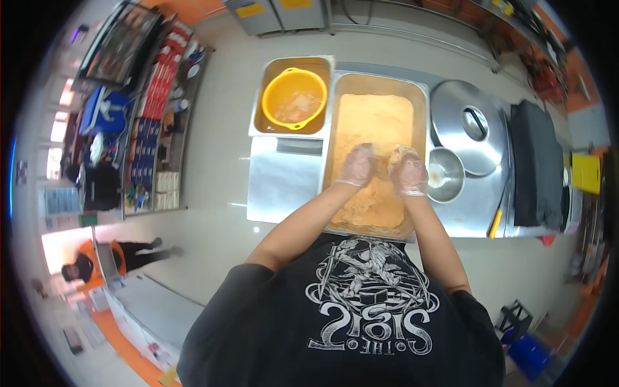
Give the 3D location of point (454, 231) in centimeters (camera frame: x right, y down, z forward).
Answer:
(57.4, 14.4, 65.1)

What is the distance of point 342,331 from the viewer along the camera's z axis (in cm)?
19.0

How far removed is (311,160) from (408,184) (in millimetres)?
411

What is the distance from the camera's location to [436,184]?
669mm

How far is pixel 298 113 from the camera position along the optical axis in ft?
2.093

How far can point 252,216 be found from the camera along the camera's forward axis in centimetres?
77.0

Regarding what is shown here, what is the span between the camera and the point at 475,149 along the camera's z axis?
1.973ft

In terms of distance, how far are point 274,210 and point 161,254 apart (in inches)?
89.25

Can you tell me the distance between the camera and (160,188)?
1443 millimetres

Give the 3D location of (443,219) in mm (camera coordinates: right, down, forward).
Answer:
(516, 90, 665)

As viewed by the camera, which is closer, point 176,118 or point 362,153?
point 362,153

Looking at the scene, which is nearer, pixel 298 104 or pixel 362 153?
pixel 362 153

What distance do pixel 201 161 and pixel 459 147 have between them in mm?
2095

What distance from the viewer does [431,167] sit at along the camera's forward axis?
66.1cm

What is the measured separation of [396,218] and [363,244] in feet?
0.989

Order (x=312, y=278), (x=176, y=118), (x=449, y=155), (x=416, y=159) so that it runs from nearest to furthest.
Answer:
(x=312, y=278)
(x=416, y=159)
(x=449, y=155)
(x=176, y=118)

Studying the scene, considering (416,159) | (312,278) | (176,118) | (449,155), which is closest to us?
(312,278)

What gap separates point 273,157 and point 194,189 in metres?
1.523

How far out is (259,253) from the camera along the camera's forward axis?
1.313ft

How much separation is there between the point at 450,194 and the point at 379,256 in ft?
1.509

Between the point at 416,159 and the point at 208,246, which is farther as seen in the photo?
the point at 208,246

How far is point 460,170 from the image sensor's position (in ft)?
1.910

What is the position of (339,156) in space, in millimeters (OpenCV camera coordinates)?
(90, -143, 687)
